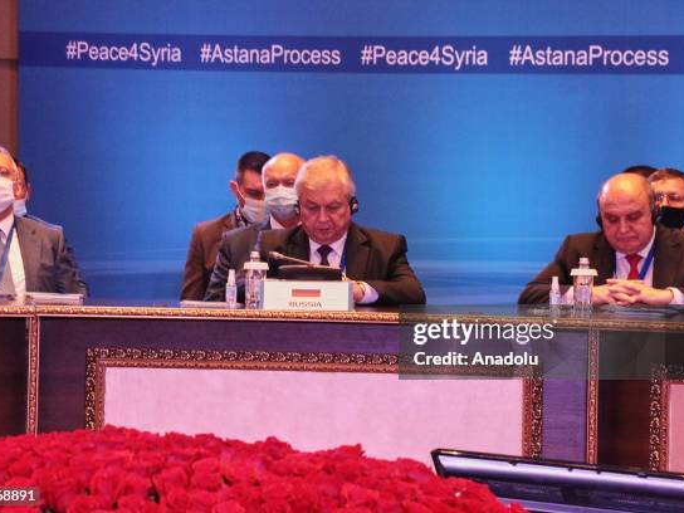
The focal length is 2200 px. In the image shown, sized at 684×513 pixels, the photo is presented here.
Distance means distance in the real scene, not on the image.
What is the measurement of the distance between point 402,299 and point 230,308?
1075 mm

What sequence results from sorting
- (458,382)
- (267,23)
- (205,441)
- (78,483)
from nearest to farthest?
1. (78,483)
2. (205,441)
3. (458,382)
4. (267,23)

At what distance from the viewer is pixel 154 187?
1246 centimetres

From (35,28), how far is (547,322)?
588 centimetres

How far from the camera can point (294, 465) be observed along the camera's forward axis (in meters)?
1.94

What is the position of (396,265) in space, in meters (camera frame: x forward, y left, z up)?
(8.51, -0.21, -0.04)

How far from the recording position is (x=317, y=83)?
1233cm

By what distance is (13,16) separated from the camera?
494 inches

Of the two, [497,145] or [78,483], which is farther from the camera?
[497,145]

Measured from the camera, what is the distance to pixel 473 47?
12.2 m

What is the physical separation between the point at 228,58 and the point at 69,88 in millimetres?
898

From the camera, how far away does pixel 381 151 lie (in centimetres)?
1241

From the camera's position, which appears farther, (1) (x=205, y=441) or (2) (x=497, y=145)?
(2) (x=497, y=145)

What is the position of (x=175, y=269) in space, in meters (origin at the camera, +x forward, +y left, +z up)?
(12.44, 0.94, -0.07)

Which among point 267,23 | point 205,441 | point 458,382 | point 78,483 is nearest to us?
point 78,483

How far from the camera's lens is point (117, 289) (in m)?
12.4

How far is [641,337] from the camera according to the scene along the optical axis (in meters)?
6.82

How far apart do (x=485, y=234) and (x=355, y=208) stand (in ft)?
12.6

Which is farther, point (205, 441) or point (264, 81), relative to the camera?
point (264, 81)

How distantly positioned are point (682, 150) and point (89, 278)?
11.1 ft

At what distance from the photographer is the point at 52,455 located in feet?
6.37

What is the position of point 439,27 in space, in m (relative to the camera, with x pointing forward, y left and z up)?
(12.19, -0.54, 1.27)

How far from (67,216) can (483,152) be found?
236cm
